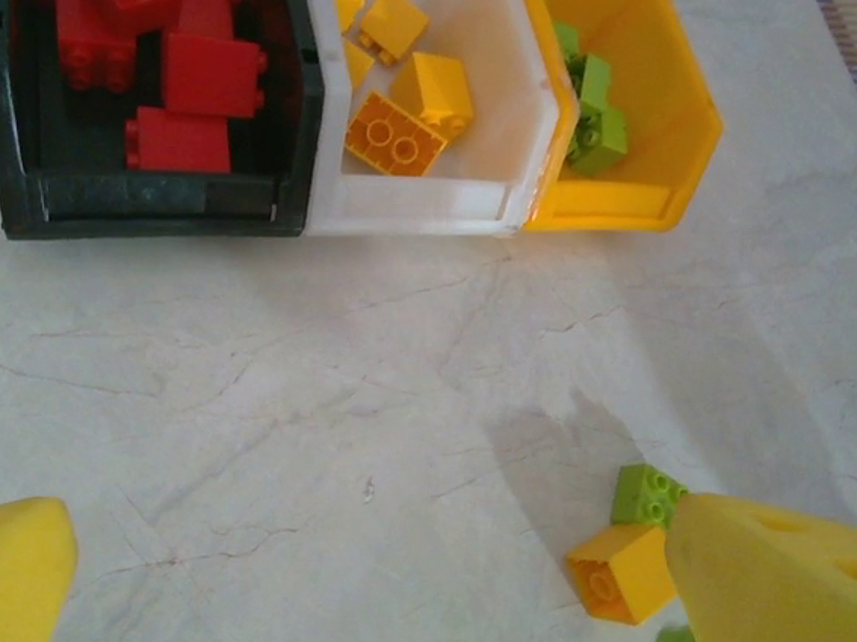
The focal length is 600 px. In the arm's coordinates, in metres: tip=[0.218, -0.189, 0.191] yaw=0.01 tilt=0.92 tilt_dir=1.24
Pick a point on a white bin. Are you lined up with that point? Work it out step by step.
White bin: pixel (479, 189)
Going straight down, the gripper lands at: (196, 542)
Error right in the image ≈ 0.116 m
Error up in the image ≈ 0.164 m
Image right, in the arm's axes = (cos(yaw), sin(yaw)) = (cos(0.01), sin(0.01)) = (1.000, 0.010)
Image up, in the arm's axes = (-sin(yaw), cos(yaw)) = (-0.010, 1.000)
Move = error right · image right + error up · image up = 0.116 · (1.000, 0.010) + 0.164 · (-0.010, 1.000) = (0.114, 0.165) m
Target = tip + move = (0.218, -0.189) + (0.114, 0.165) = (0.332, -0.024) m
Length of the move = √(0.114² + 0.165²) = 0.201 m
Lined up (within 0.02 m)? 0.201 ≥ 0.02, so no
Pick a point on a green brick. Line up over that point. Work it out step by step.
Green brick: pixel (647, 494)
Going straight down, the gripper lands at: (196, 542)
Error right in the image ≈ 0.225 m
Error up in the image ≈ 0.022 m
Image right, in the arm's axes = (cos(yaw), sin(yaw)) = (cos(0.01), sin(0.01)) = (1.000, 0.010)
Image up, in the arm's axes = (-sin(yaw), cos(yaw)) = (-0.010, 1.000)
Move = error right · image right + error up · image up = 0.225 · (1.000, 0.010) + 0.022 · (-0.010, 1.000) = (0.225, 0.024) m
Target = tip + move = (0.218, -0.189) + (0.225, 0.024) = (0.443, -0.165) m
Length of the move = √(0.225² + 0.024²) = 0.226 m
Lined up to begin with (within 0.02 m)? 0.226 ≥ 0.02, so no
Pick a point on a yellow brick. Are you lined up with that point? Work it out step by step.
Yellow brick: pixel (428, 89)
Going straight down, the gripper lands at: (196, 542)
Error right in the image ≈ 0.094 m
Error up in the image ≈ 0.227 m
Image right, in the arm's axes = (cos(yaw), sin(yaw)) = (cos(0.01), sin(0.01)) = (1.000, 0.010)
Image up, in the arm's axes = (-sin(yaw), cos(yaw)) = (-0.010, 1.000)
Move = error right · image right + error up · image up = 0.094 · (1.000, 0.010) + 0.227 · (-0.010, 1.000) = (0.092, 0.228) m
Target = tip + move = (0.218, -0.189) + (0.092, 0.228) = (0.310, 0.039) m
Length of the move = √(0.092² + 0.228²) = 0.246 m
Lined up (within 0.02 m)? 0.246 ≥ 0.02, so no
